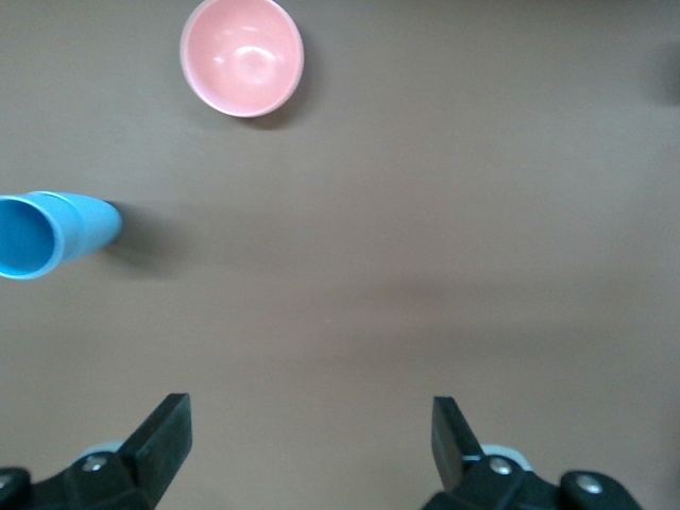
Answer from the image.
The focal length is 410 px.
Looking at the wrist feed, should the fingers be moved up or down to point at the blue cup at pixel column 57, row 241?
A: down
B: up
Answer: B
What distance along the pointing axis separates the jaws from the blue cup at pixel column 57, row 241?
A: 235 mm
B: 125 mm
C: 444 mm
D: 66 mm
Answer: A
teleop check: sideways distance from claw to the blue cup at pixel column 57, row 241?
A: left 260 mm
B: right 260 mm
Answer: A
